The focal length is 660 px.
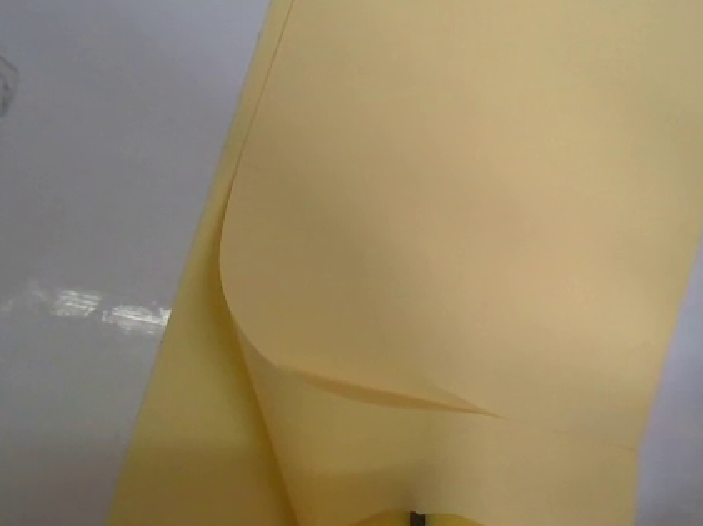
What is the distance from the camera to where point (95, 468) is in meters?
0.069

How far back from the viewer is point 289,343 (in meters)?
0.080

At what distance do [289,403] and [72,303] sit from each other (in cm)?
2.7

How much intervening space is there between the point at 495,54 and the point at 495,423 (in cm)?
5.6

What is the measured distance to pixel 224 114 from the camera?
7.4 centimetres

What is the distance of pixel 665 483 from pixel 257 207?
11.1 cm

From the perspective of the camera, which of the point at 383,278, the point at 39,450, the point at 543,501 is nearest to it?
the point at 39,450

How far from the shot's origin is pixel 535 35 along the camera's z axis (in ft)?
0.328

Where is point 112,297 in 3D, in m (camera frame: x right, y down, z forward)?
(-0.024, 0.004, 0.069)

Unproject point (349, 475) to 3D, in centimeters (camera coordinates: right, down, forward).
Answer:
(0.0, 2.8, 8.7)

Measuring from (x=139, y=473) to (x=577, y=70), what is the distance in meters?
0.087

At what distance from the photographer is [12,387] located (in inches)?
2.52

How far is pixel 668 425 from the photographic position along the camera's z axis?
132 millimetres

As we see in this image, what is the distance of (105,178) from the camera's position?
0.221ft

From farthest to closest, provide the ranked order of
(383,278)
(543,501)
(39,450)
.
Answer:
1. (543,501)
2. (383,278)
3. (39,450)

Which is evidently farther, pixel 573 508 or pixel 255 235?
pixel 573 508

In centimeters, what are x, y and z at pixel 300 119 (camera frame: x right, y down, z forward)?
(-0.6, -1.7, 7.9)

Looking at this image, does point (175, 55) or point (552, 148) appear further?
point (552, 148)

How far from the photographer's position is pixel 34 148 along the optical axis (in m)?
0.064

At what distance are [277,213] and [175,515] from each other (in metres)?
0.036

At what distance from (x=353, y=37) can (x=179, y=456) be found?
0.175 ft

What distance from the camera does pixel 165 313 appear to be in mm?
72
